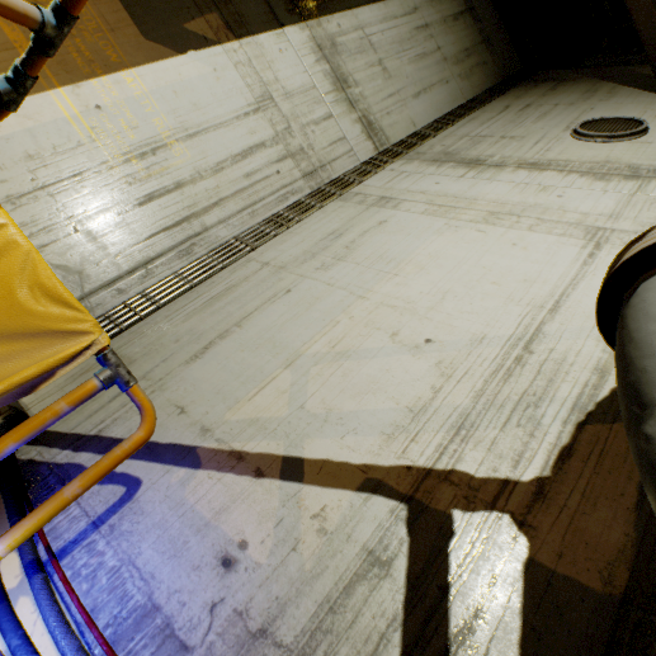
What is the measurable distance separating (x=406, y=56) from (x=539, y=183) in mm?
3903

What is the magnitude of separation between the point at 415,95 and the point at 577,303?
216 inches

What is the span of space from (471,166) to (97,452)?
5.36m

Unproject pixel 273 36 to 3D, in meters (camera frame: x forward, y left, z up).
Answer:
(5.63, 0.76, 3.86)

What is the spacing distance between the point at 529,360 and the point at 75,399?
2.66 m

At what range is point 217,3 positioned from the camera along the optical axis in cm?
521

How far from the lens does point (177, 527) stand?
2.03m

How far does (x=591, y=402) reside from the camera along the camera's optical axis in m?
2.40

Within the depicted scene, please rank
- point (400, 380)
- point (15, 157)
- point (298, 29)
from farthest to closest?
point (298, 29) → point (15, 157) → point (400, 380)

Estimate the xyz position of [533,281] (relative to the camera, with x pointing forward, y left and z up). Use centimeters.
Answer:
(340, -162, 36)

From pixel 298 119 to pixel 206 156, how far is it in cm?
157

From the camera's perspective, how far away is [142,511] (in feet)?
6.97

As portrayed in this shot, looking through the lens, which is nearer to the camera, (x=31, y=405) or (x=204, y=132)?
(x=31, y=405)

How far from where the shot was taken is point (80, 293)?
3648mm

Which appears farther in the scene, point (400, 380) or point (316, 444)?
point (400, 380)

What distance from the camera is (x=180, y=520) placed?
206 cm

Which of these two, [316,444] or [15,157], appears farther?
[15,157]

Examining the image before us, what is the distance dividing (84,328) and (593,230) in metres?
4.17

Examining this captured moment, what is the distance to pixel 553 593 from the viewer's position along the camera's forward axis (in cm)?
166

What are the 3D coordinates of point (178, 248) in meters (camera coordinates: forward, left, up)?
(4.28, 1.61, 0.84)

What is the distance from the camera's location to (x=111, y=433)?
2609 millimetres

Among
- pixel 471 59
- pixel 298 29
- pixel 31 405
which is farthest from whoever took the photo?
pixel 471 59

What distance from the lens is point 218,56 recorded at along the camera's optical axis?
5.07 metres
